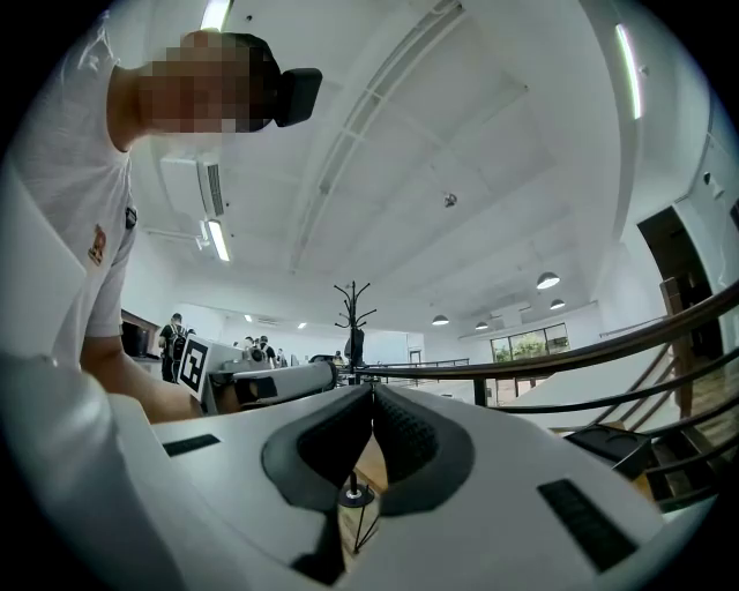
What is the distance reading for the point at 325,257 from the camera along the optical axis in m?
5.437

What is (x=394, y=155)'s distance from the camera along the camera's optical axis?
2.569m

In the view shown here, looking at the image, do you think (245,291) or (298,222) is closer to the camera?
(298,222)

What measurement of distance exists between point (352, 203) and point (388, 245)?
5.612ft

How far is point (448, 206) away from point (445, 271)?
3.875 m

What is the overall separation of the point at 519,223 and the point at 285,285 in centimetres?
760.2

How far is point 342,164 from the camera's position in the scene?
8.265 ft

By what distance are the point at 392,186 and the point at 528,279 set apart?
6794 mm

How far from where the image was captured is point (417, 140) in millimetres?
2282

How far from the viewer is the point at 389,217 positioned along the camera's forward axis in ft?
13.022

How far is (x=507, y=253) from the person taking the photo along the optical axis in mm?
4723

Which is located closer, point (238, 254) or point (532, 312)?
point (238, 254)

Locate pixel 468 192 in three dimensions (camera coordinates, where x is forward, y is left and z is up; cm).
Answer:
(316.7, -212.9, 231.2)

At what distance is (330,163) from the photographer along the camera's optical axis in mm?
2466

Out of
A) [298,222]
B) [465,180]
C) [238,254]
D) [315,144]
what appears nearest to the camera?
[315,144]

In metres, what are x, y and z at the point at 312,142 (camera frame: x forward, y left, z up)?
(2.228, 0.955, 2.565)

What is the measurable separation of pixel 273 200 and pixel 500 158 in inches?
185.13

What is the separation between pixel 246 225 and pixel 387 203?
3552 millimetres

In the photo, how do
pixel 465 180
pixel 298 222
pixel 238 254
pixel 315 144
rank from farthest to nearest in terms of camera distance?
pixel 238 254
pixel 298 222
pixel 465 180
pixel 315 144

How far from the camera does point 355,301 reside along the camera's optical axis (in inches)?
72.51

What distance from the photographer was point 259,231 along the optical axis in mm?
3990

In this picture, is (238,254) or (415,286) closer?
(238,254)

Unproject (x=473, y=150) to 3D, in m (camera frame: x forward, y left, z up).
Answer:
(2.310, -1.868, 2.666)
